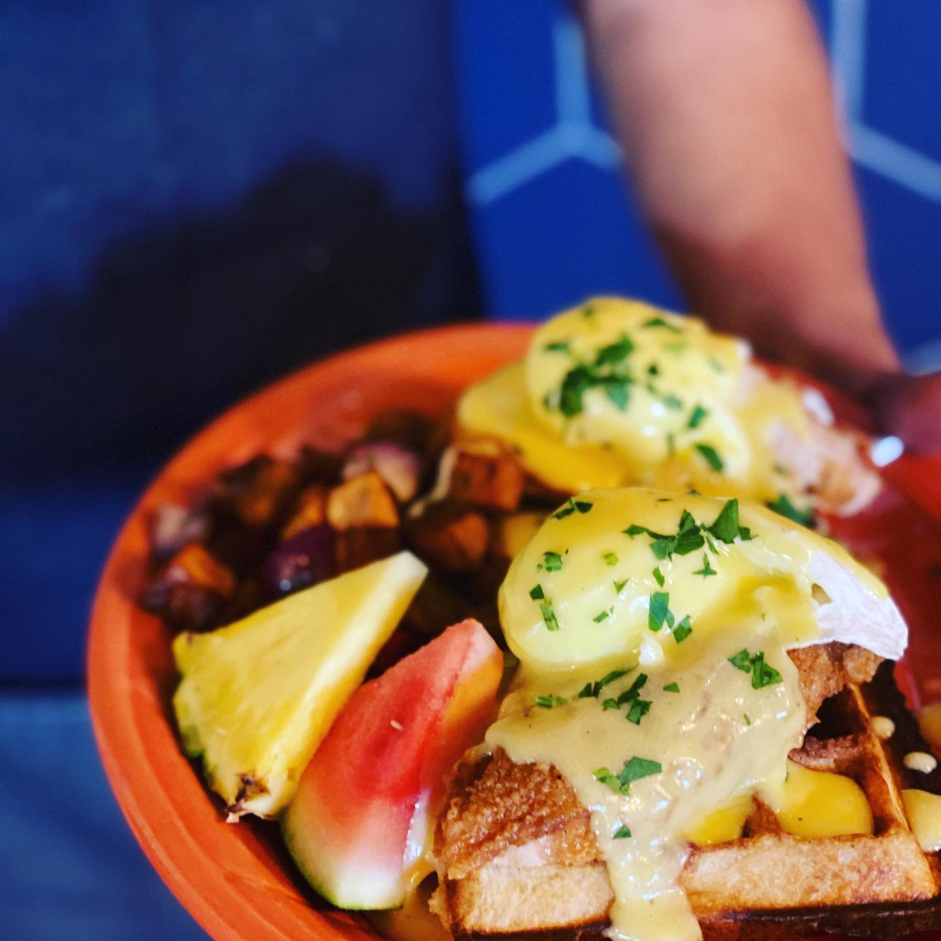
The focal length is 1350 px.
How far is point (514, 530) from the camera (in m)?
0.341
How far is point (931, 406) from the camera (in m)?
0.378
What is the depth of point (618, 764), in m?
0.268
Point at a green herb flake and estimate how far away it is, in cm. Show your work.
Location: (628, 774)
Edge pixels: (598, 780), (660, 765)
Span in pixels = sqrt((660 - 598)^2 + (780 - 765)^2) = 64 px
Real span ≈ 1.3 cm
Distance = focal length * real span / span in pixels = 1350 * 1.3 / 64 = 27.4 cm
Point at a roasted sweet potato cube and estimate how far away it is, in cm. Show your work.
Location: (191, 589)
Edge pixels: (154, 613), (226, 566)
Span in pixels = sqrt((226 - 154)^2 + (613 - 566)^2) = 86 px
Real span ≈ 2.2 cm
Distance = focal length * real span / span in pixels = 1350 * 2.2 / 86 = 34.5 cm
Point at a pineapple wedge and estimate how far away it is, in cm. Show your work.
Location: (284, 680)
Edge pixels: (203, 767), (403, 553)
Span in pixels = sqrt((403 - 203)^2 + (767 - 553)^2) = 293 px
Real span ≈ 6.7 cm
Distance = focal length * real span / span in pixels = 1350 * 6.7 / 293 = 30.9 cm
